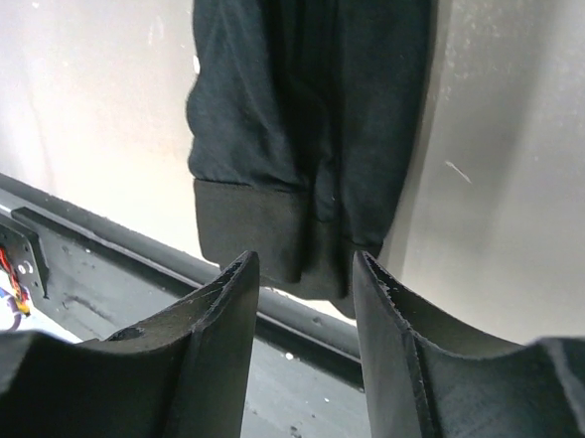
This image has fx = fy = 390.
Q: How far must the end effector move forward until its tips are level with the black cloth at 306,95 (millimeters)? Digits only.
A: 46
